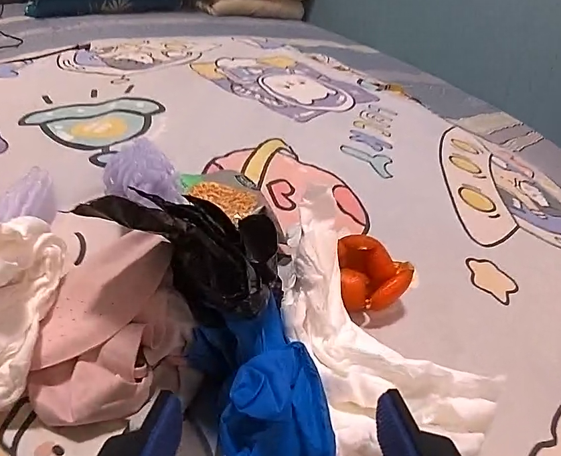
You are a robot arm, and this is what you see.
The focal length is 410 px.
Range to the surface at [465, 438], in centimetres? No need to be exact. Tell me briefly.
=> Along the camera's viewing axis, the surface at [465, 438] is 14 centimetres out.
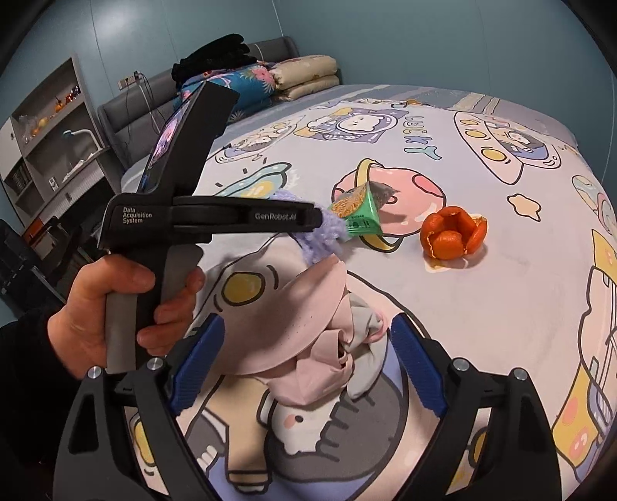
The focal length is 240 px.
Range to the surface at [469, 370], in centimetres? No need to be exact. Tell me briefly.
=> Along the camera's viewing axis, the surface at [469, 370] is 6 centimetres out.
